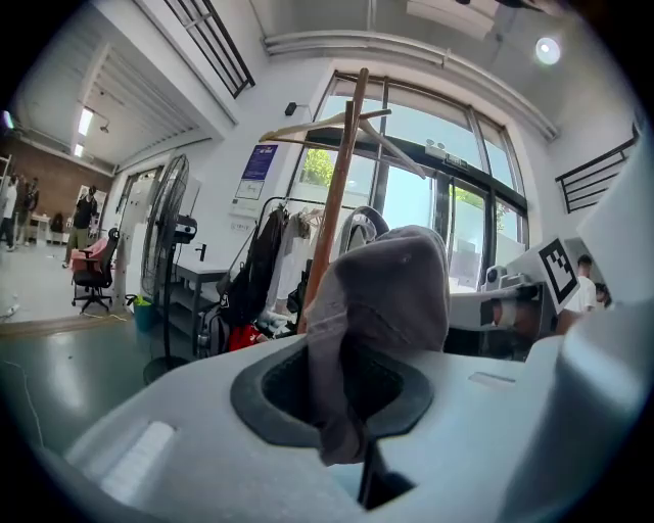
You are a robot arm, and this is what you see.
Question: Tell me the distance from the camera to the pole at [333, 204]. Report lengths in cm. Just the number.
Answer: 28.3

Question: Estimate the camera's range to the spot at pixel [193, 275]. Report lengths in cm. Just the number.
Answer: 95.7

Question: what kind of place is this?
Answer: it's a bright indoor room with white walls, a high ceiling and big windows.

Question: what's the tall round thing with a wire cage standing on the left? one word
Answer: fan

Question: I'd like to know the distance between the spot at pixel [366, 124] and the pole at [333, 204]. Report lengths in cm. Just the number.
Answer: 26.4

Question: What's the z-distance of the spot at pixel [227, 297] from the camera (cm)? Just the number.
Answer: 105.8

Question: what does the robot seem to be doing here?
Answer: it seems to be handling a piece of grayish-brown fabric near a wooden rack.

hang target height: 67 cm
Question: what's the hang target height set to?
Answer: the hang target height is 67 cm.

